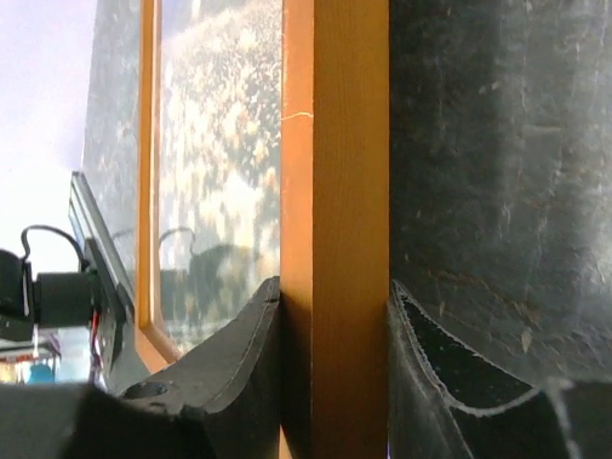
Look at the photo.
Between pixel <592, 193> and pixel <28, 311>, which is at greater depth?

pixel <28, 311>

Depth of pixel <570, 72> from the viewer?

13.1 cm

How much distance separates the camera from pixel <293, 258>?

12.2 cm

